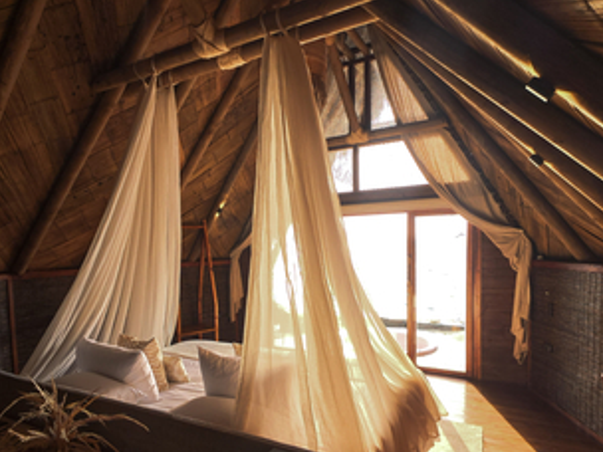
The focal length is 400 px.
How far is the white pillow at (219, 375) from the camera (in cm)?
247.9
